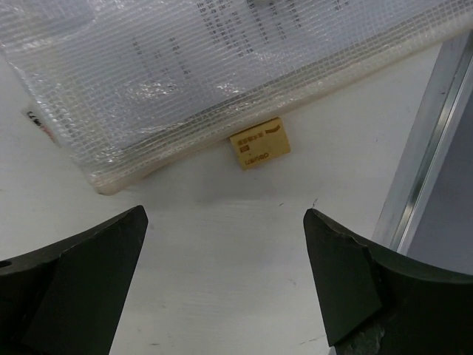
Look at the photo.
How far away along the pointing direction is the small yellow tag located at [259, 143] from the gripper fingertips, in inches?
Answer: I'd say 2 in.
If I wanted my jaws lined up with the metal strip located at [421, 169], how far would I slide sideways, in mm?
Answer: Approximately 142 mm right.
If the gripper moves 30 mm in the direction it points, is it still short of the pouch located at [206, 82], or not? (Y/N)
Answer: Y
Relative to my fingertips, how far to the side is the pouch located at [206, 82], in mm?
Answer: About 11 mm left.
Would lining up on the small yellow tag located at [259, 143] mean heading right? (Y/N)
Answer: Y
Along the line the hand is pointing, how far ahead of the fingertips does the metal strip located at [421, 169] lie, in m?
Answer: Still 0.06 m.
